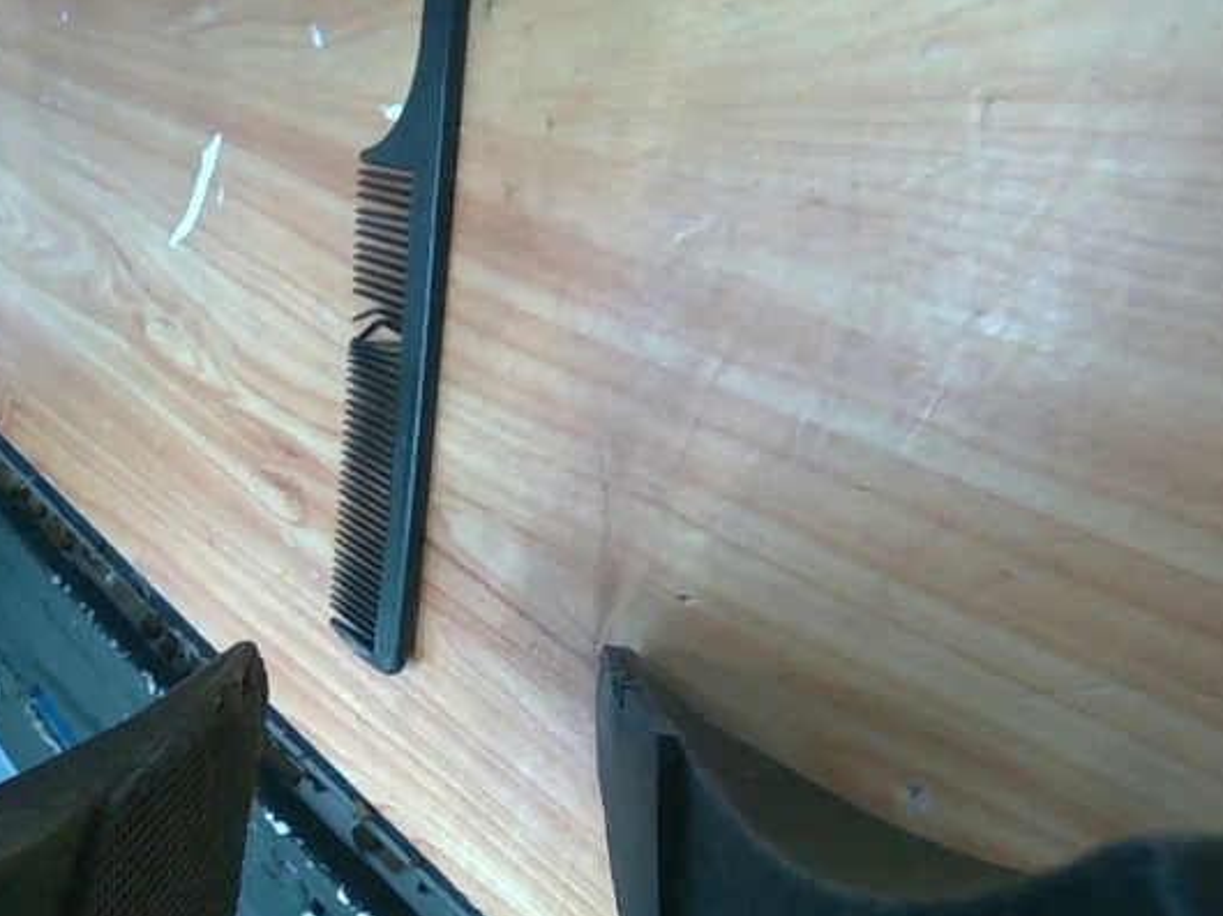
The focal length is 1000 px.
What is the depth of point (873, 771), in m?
0.124
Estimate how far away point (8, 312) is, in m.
0.319
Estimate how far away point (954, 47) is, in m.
0.099
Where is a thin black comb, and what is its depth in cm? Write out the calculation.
Pixel: (404, 218)
Edge pixels: (368, 661), (416, 63)
Size in the image = √((416 - 368)² + (661 - 63)²) = 600 px
Actual size ≈ 10.8 cm
Depth = focal length · actual size / size in the image = 1000 · 10.8 / 600 = 18.0 cm
